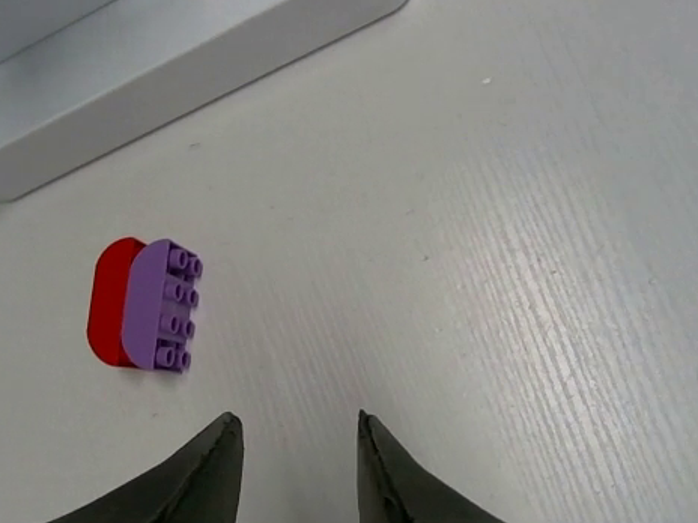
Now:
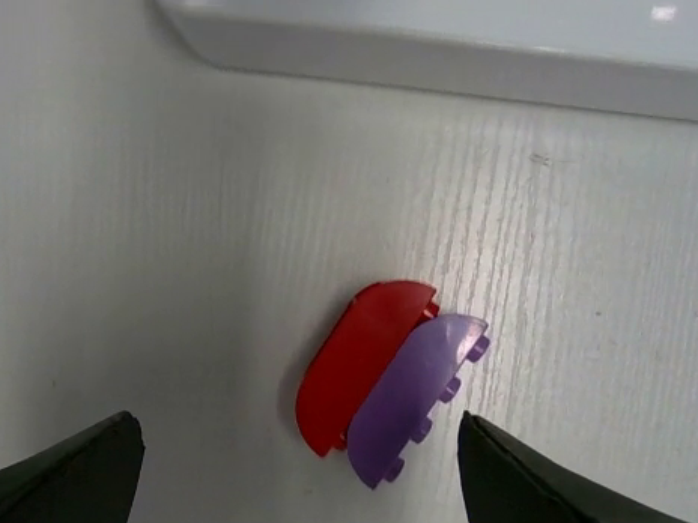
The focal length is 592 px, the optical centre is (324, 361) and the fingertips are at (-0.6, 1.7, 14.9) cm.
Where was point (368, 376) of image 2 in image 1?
[120, 302]
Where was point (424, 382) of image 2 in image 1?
[154, 291]
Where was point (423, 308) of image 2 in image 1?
[134, 248]
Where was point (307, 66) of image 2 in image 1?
[55, 166]
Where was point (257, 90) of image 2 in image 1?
[38, 199]
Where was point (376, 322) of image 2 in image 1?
[112, 268]
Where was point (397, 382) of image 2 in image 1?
[139, 299]
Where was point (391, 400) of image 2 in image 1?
[140, 312]
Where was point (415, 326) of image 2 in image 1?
[133, 259]
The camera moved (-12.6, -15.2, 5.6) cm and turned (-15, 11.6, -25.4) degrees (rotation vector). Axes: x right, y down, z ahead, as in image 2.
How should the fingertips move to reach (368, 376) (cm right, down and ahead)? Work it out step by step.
Match in image 1: (120, 302)
Lens distortion: small
With the camera's turn undone = (120, 302) rotated by (15, -11.6, 25.4) degrees = (45, -2)
Disparity in y = -2 - 376 = -378 px
Pixels from centre = -2 - 361 = -363 px
Depth = (focal length * move down - pixels from centre * move ahead) / disparity = (592 * (-15.2) - (-363) * 5.6) / (-378) = (-8998.4 - (-2032.8)) / (-378) = -6965.6 / (-378) = 18.4 cm
Right of the camera = (x - centre x) * depth / focal length = (368 - 324) * 18.4 / 592 = 1.4 cm
Down from the camera = (y - centre y) * depth / focal length = (376 - 361) * 18.4 / 592 = 0.5 cm
From the fingertips = (right, down, depth) - fingertips = (1.4, 0.5, 18.4) - (-0.6, 1.7, 14.9) = (2.0, -1.2, 3.5) cm
Between the fingers? no
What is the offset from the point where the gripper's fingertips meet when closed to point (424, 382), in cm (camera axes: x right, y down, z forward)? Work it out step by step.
Match in image 1: (154, 291)
Lens distortion: small
With the camera's turn undone = (154, 291) rotated by (15, -11.6, 25.4) degrees = (90, 7)
Disparity in y = 7 - 382 = -375 px
Pixels from centre = 7 - 361 = -354 px
Depth = (focal length * move down - pixels from centre * move ahead) / disparity = (592 * (-15.2) - (-354) * 5.6) / (-375) = (-8998.4 - (-1982.4)) / (-375) = -7016 / (-375) = 18.7 cm
Right of the camera = (x - centre x) * depth / focal length = (424 - 324) * 18.7 / 592 = 3.2 cm
Down from the camera = (y - centre y) * depth / focal length = (382 - 361) * 18.7 / 592 = 0.7 cm
From the fingertips = (right, down, depth) - fingertips = (3.2, 0.7, 18.7) - (-0.6, 1.7, 14.9) = (3.8, -1.0, 3.8) cm
Between the fingers? no
